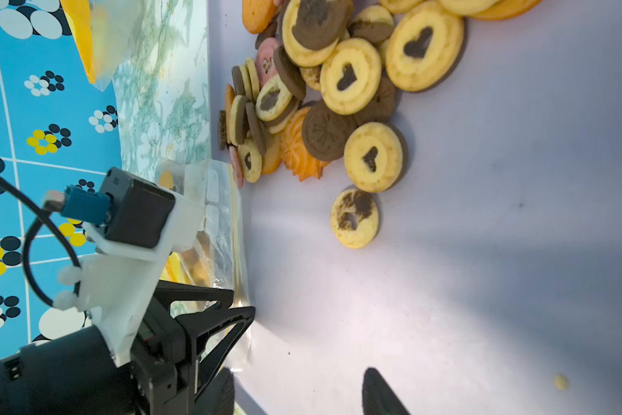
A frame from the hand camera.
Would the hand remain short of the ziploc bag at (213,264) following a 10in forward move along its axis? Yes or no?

No

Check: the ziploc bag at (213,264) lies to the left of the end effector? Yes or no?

Yes

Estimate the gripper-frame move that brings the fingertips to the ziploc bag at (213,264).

3.2in left, 2.5in down and 6.7in forward

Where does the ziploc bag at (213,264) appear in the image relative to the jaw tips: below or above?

Above

